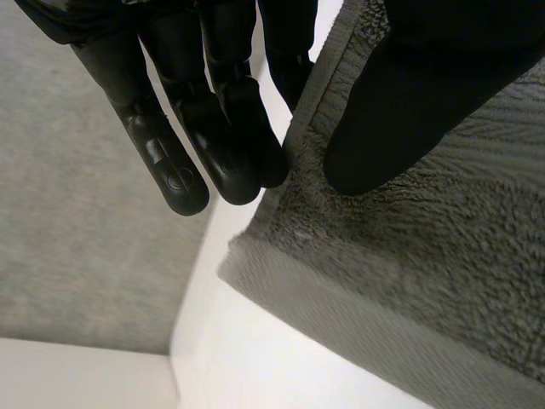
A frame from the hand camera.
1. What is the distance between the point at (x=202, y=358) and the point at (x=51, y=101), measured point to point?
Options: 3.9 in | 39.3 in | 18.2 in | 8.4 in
18.2 in
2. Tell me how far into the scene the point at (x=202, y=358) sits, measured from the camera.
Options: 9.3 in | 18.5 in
18.5 in
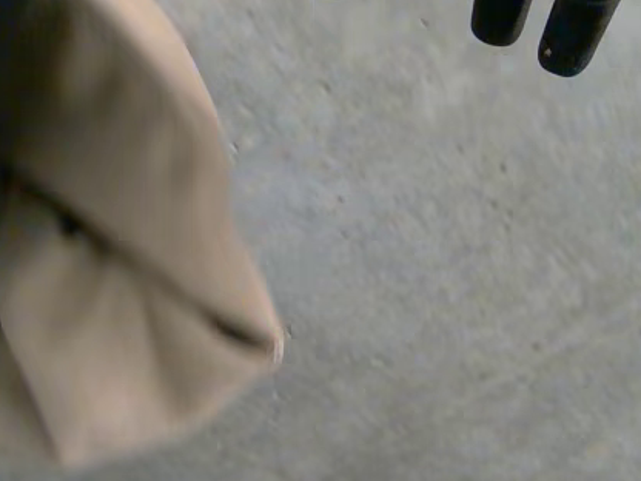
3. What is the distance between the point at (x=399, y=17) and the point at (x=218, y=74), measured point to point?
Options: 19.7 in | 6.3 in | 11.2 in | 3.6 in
6.3 in
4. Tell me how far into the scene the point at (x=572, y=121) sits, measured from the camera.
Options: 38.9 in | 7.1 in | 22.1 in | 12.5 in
22.1 in
